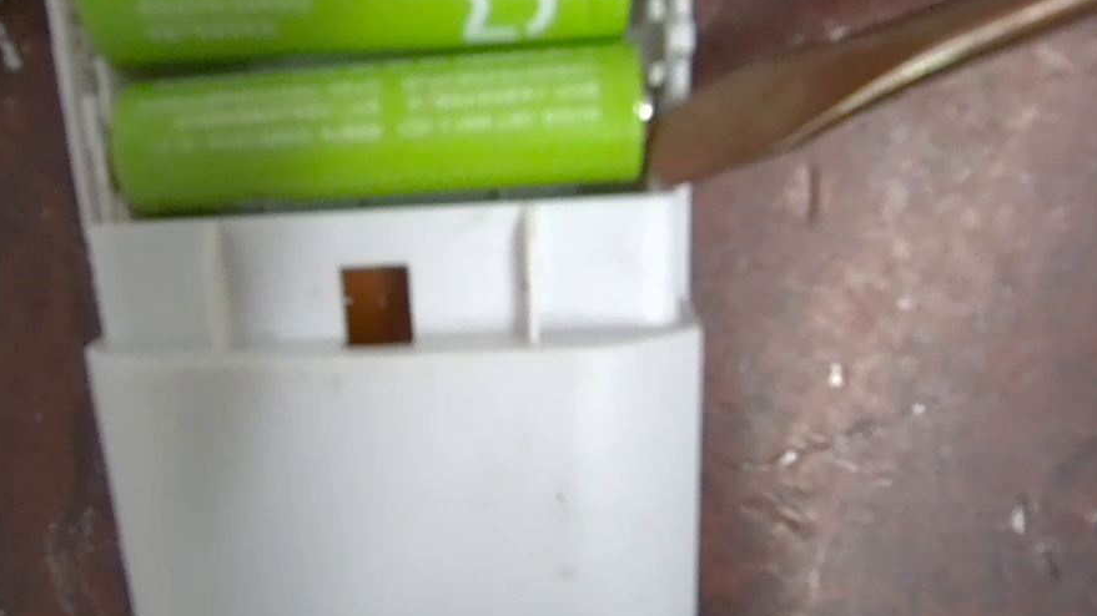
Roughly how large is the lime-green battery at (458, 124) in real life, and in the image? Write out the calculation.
True size ≈ 4.3 cm
Opposite edges: (110, 150), (647, 111)
Size in pixels = √((647 − 110)² + (150 − 111)²) = 538 px
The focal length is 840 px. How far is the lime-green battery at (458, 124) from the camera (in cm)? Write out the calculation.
Depth = focal length × true size ÷ size in pixels = 840 × 4.3 ÷ 538 = 6.7 cm
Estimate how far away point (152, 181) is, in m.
0.069
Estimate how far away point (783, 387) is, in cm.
8.3
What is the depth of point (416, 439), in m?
0.071
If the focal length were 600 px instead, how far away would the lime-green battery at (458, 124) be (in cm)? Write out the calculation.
Depth = focal length × true size ÷ size in pixels = 600 × 4.3 ÷ 538 = 4.8 cm
